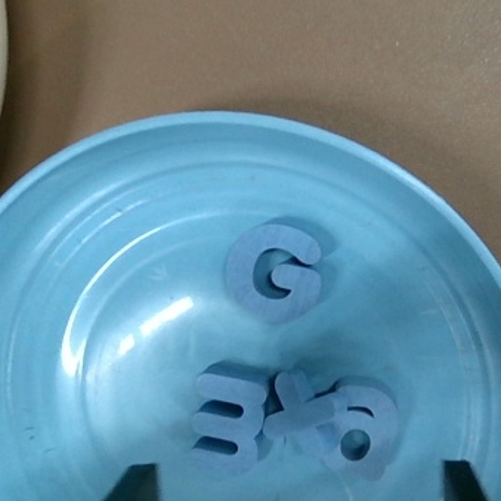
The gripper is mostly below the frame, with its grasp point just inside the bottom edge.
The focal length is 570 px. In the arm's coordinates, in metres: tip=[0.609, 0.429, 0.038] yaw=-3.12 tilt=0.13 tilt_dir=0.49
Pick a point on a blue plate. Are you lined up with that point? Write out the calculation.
Blue plate: pixel (86, 309)
Spot straight below the gripper: (315, 429)
Error right in the image ≈ -0.078 m
Error up in the image ≈ 0.042 m
Image right, in the arm's axes = (cos(yaw), sin(yaw)) = (cos(-3.12), sin(-3.12)) = (-1.000, -0.022)
Image up, in the arm's axes = (-sin(yaw), cos(yaw)) = (0.022, -1.000)
Move = error right × image right + error up × image up = -0.078 × (-1.000, -0.022) + 0.042 × (0.022, -1.000) = (0.079, -0.040) m
Target = tip + move = (0.609, 0.429) + (0.079, -0.040) = (0.688, 0.389) m
Length of the move = √(0.079² + (-0.040)²) = 0.089 m
Lined up (within 0.02 m)? 0.089 ≥ 0.02, so no
